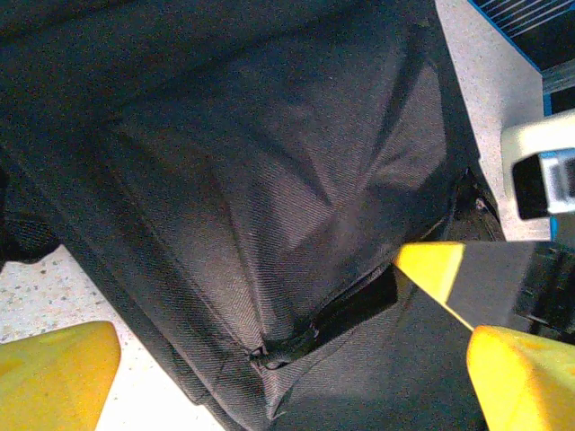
* **nearer item, the spot at (504,29) vs the spot at (251,135):** The spot at (251,135).
* **nearer of the spot at (429,99) and the spot at (196,329):** The spot at (196,329).
* **closest to lens, the spot at (366,153) or the spot at (133,180):** The spot at (133,180).
